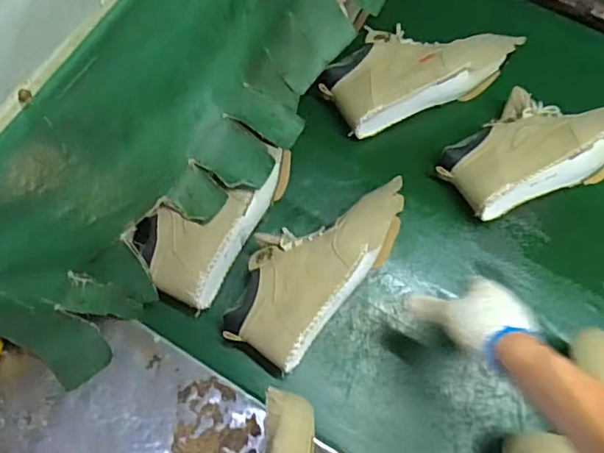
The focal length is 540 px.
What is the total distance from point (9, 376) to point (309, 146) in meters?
0.523

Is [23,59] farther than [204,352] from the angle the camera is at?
No

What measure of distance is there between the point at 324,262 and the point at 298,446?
22.8 centimetres

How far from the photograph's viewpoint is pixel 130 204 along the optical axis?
684 millimetres

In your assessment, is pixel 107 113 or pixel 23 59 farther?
pixel 107 113

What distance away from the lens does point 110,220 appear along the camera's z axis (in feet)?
2.200

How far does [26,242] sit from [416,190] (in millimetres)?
530

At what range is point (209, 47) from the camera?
0.706m

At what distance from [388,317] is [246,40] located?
1.423 ft

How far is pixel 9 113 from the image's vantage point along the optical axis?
1.655ft

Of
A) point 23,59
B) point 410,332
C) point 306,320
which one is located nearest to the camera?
point 23,59

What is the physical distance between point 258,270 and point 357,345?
7.10 inches

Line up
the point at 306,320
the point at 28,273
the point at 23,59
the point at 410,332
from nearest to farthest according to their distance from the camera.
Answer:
the point at 23,59
the point at 28,273
the point at 306,320
the point at 410,332

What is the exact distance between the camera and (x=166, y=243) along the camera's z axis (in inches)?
28.49

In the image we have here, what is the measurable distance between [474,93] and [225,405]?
60.8 cm

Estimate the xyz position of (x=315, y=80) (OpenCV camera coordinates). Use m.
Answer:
(0.020, -0.225, 0.837)

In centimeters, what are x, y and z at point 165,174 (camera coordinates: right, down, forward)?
(-17.8, -6.8, 71.1)

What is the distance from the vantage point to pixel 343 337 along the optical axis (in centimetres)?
76.5

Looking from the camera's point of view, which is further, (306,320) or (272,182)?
(272,182)

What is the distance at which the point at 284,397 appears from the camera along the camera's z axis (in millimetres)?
611

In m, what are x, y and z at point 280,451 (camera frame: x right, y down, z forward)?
(-0.023, 0.239, 0.577)

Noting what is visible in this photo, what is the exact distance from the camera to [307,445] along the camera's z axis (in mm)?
591

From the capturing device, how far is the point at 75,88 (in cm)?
56.2
